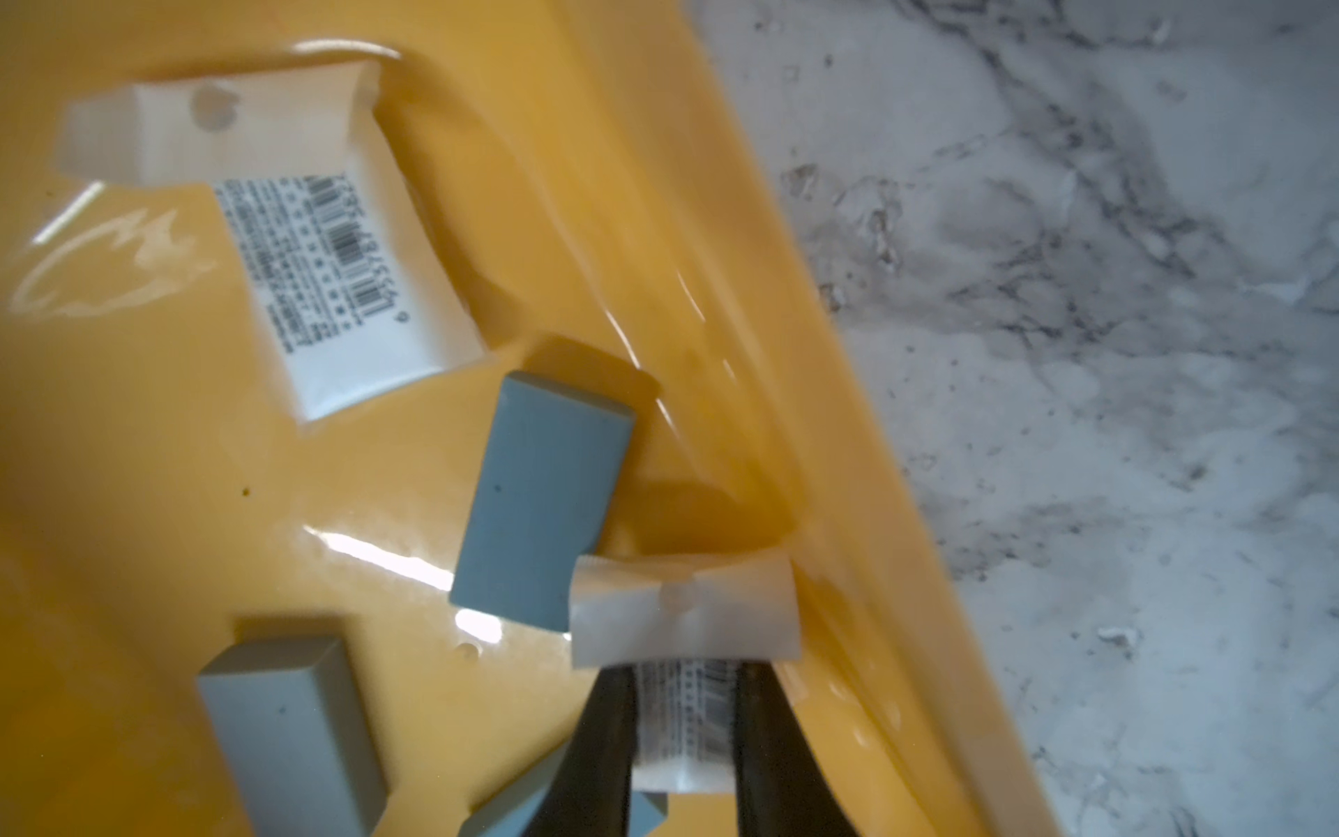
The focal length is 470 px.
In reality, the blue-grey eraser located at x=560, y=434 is 2 cm wide.
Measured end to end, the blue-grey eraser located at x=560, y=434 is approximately 4 cm.
